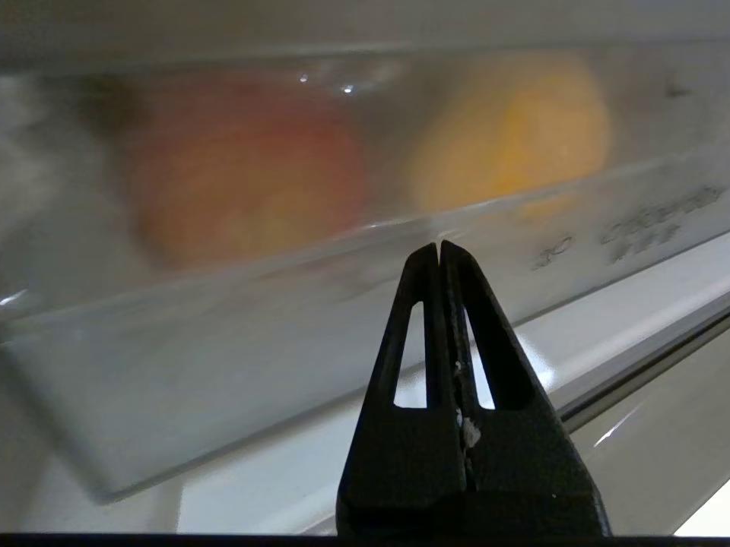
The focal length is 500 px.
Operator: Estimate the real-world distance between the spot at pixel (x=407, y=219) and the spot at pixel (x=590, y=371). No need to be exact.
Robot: 0.16 m
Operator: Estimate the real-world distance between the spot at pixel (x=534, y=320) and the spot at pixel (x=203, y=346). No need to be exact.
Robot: 0.17 m
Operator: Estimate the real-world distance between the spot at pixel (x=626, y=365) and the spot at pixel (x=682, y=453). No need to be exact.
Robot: 0.05 m
